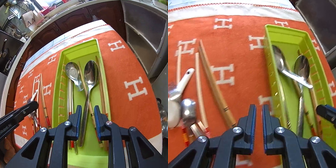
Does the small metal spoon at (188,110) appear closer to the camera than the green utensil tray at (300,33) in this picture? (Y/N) Y.
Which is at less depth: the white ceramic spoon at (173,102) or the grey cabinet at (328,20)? The white ceramic spoon.
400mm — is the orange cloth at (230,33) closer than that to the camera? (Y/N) Y.
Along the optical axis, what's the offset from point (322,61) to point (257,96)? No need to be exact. -74mm.
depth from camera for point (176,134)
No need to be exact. 156mm.
